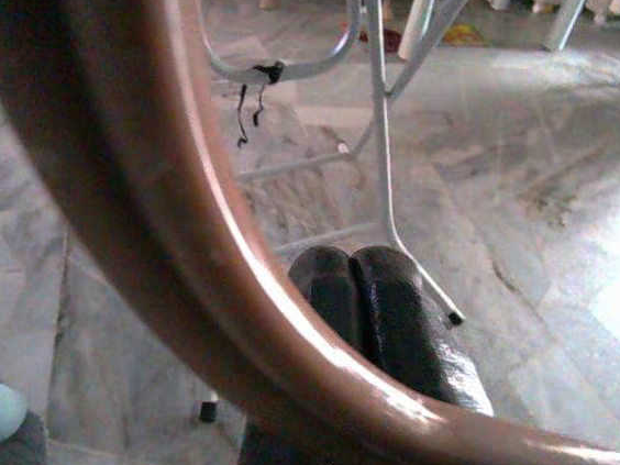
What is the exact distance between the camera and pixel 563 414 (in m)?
0.767

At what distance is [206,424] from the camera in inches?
28.41

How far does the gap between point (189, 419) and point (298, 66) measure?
0.597 meters

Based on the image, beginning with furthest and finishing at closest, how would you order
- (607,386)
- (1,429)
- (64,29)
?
(607,386)
(1,429)
(64,29)

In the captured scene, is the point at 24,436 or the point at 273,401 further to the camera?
the point at 24,436

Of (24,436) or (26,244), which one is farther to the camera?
(26,244)

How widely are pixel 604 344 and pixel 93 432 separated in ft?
3.113

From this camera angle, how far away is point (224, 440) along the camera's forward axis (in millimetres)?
706

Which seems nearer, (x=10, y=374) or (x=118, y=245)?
(x=118, y=245)

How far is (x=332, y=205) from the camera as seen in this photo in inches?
42.69

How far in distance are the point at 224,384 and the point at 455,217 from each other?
3.587 feet

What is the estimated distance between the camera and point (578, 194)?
3.871 ft

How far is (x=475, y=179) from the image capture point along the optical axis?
1191 mm

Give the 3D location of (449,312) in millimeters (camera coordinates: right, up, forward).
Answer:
(273, -158, 866)

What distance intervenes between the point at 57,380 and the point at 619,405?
99.4cm

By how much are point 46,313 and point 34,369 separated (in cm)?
11.4

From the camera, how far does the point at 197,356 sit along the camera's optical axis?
0.059 m

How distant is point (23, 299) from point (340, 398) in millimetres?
986

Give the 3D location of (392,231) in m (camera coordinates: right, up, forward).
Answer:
(0.160, 0.002, 0.857)

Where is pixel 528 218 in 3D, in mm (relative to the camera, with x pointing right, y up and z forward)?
(546, 35, 1101)

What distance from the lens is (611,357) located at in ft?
2.782

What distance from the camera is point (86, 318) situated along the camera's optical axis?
0.849 meters

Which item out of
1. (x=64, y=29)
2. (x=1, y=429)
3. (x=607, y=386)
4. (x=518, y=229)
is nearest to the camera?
(x=64, y=29)
